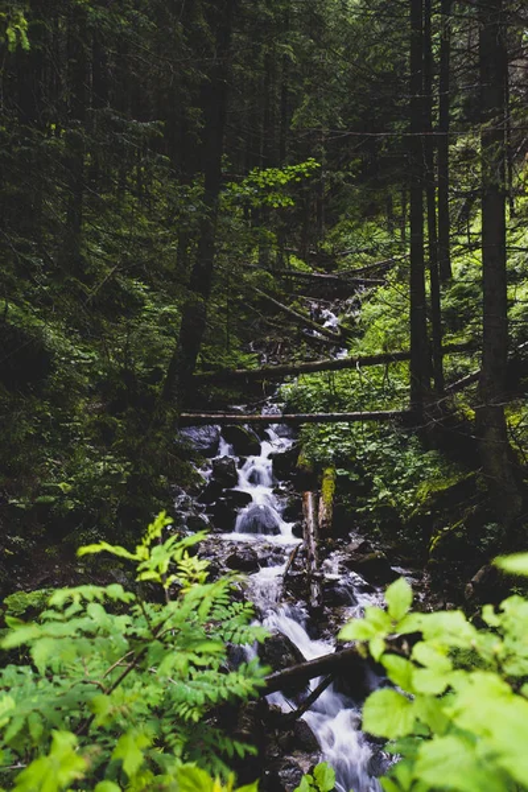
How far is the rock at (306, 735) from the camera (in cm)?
538.3
